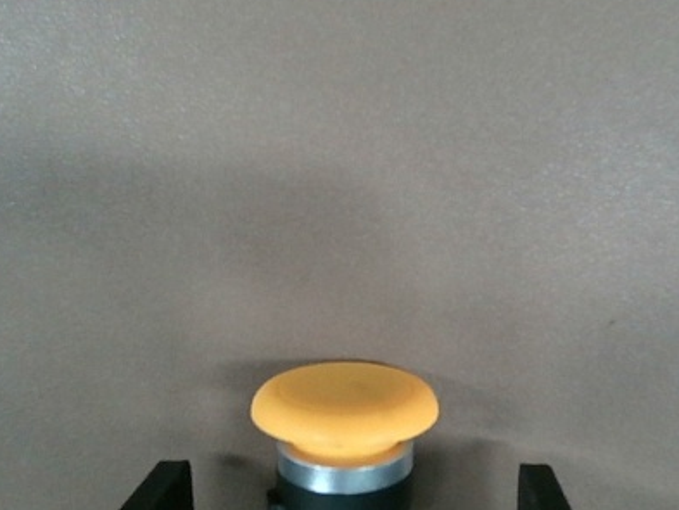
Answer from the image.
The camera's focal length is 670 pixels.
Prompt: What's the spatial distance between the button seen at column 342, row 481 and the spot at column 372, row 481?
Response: approx 6 mm

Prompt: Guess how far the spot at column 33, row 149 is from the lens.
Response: Estimated at 156 mm.

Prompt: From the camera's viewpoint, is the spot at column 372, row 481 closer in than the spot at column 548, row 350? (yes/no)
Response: Yes

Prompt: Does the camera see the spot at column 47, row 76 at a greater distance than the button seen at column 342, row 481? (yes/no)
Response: Yes

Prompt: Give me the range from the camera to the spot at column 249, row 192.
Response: I'd estimate 153 mm.

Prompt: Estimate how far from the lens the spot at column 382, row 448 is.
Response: The spot at column 382, row 448 sits about 131 mm away.

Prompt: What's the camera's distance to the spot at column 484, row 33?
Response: About 147 mm.

